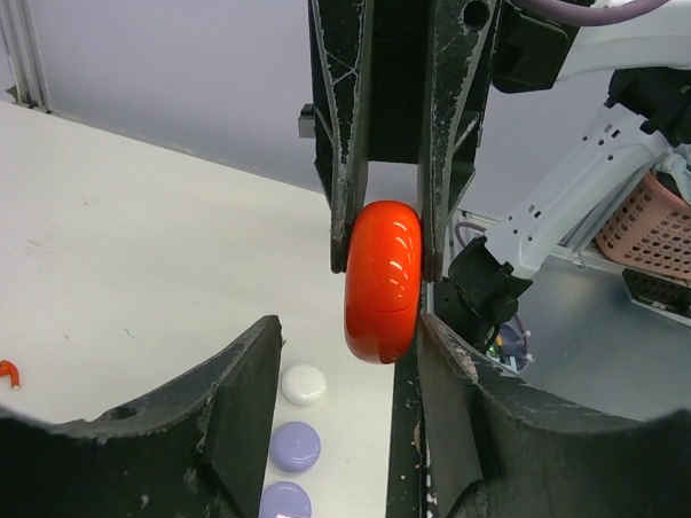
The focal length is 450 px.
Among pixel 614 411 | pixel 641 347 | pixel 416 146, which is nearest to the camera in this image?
pixel 416 146

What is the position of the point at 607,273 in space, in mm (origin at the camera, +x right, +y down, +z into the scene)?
(494, 27, 825)

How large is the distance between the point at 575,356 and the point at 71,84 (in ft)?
3.098

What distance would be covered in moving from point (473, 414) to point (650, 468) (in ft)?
0.139

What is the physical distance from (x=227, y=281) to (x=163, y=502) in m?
0.539

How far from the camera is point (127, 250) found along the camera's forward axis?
0.579 meters

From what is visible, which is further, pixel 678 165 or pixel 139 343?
pixel 678 165

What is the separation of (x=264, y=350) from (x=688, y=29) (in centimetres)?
39.2

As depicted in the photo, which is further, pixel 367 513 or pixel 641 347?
pixel 641 347

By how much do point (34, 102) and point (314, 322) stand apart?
2.183 feet

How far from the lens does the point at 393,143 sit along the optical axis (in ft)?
0.619

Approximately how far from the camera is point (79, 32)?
2.381ft

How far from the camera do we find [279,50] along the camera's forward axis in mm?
703

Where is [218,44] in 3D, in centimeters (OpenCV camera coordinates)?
(-20.0, -33.9, 70.7)

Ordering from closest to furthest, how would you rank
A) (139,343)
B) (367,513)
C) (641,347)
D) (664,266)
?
(367,513), (139,343), (641,347), (664,266)

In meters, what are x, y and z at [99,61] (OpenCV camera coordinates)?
(-0.413, -0.332, 0.754)

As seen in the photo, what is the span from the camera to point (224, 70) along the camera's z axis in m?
0.734

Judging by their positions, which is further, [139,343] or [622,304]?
[622,304]

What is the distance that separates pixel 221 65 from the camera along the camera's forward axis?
73.0 cm

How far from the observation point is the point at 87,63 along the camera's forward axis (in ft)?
2.487

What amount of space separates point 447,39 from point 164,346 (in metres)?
0.456

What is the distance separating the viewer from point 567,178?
0.454m

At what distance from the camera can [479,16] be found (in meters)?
0.137
